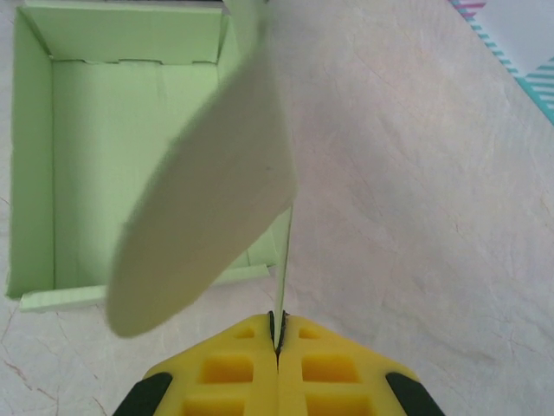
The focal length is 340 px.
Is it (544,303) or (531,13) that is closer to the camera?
(544,303)

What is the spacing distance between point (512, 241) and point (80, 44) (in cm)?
34.1

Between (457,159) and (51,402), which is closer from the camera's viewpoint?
(51,402)

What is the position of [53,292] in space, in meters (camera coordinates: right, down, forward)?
(-0.088, 0.033, 0.135)

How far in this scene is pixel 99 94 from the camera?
205 mm

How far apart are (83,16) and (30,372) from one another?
17.8 cm

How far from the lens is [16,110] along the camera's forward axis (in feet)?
0.513

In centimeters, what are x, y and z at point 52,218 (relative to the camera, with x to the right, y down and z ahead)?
(-11.5, 0.5, 17.6)

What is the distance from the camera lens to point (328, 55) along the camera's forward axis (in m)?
0.275

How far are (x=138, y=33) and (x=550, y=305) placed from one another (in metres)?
0.354

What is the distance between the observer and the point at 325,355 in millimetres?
70

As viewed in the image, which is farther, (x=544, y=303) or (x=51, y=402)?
(x=544, y=303)

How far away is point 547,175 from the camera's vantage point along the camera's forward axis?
12.44 inches

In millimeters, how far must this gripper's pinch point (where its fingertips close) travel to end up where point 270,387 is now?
34

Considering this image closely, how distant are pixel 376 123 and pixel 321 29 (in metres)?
0.094

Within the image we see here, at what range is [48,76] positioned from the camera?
0.631ft

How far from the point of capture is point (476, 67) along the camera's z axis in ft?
1.095

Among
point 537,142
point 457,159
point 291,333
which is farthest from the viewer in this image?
point 537,142

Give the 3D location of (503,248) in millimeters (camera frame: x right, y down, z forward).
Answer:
(185, 31, 270)

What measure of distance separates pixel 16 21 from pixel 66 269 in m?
0.123

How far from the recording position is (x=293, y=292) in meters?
0.205

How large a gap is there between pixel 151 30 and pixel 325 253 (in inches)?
6.68

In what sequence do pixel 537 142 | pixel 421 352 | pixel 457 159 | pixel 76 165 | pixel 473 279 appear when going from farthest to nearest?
pixel 537 142, pixel 457 159, pixel 473 279, pixel 421 352, pixel 76 165

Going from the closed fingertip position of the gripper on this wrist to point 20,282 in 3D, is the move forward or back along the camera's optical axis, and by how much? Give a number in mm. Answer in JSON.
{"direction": "forward", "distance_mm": 51}

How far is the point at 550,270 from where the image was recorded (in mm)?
279

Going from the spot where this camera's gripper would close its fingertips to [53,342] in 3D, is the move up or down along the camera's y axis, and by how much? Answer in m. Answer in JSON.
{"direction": "down", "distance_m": 0.028}

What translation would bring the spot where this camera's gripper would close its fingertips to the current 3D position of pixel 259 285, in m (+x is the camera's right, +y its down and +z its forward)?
(-0.010, 0.010, 0.107)
